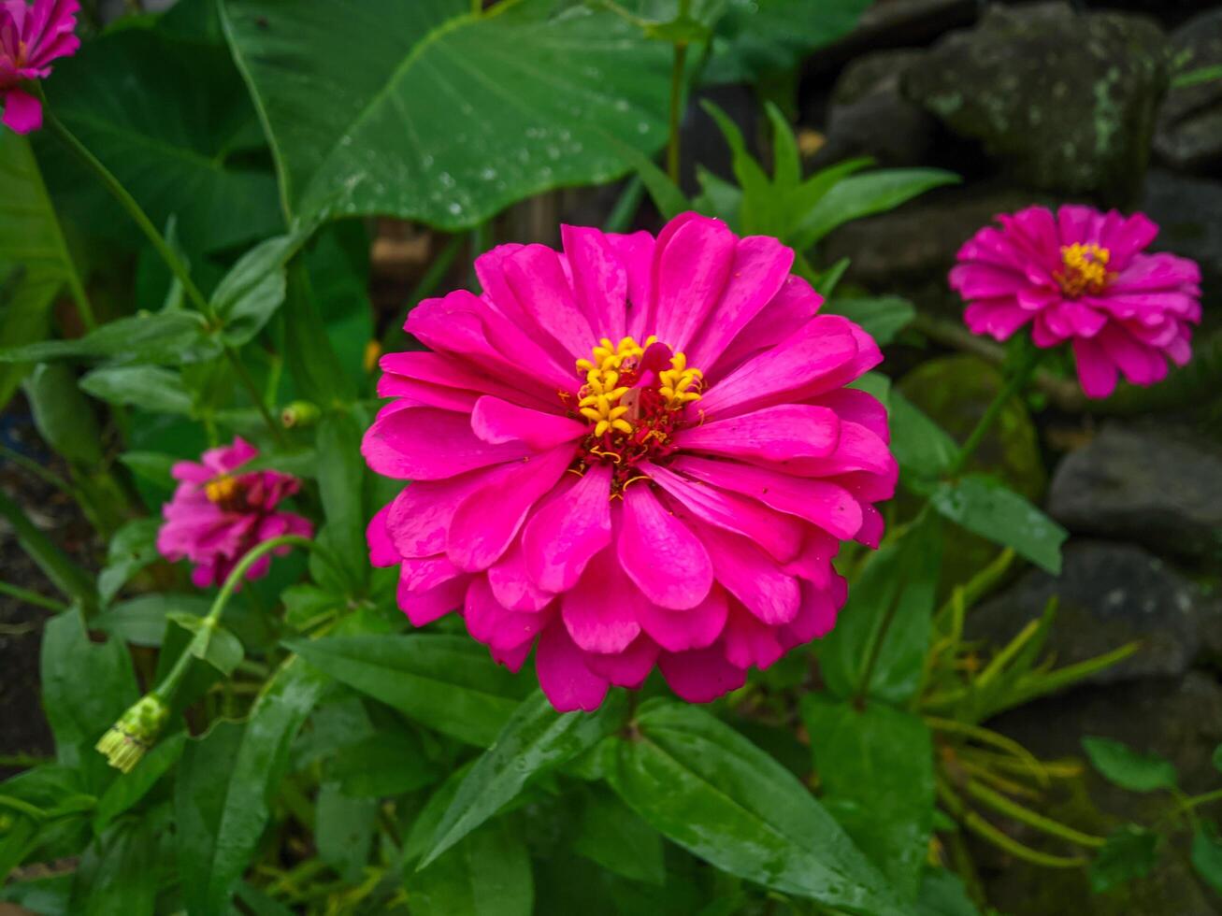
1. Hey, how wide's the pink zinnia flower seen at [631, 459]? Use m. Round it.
0.09 m
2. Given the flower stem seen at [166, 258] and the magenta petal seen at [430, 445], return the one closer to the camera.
the magenta petal
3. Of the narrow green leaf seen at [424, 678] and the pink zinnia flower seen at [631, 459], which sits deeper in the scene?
the narrow green leaf
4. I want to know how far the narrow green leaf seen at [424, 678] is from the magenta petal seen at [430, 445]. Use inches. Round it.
3 in
